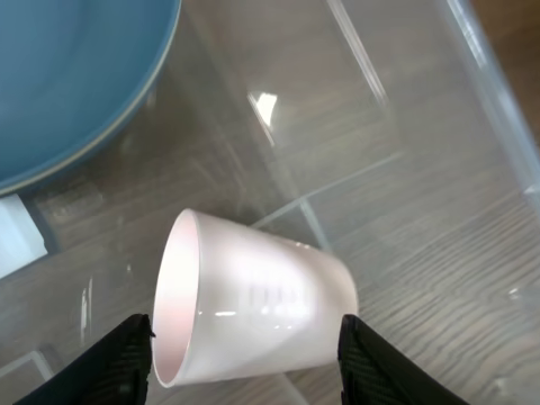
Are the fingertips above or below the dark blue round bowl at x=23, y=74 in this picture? below
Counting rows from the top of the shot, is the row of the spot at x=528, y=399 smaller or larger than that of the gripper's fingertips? larger
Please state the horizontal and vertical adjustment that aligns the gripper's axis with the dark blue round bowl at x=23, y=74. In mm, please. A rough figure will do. 107 to the left and 52 up
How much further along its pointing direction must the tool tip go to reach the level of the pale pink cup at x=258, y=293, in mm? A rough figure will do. 38
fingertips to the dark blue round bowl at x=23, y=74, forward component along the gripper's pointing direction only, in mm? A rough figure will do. 111
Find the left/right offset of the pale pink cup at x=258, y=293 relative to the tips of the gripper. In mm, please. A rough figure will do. 5 to the right
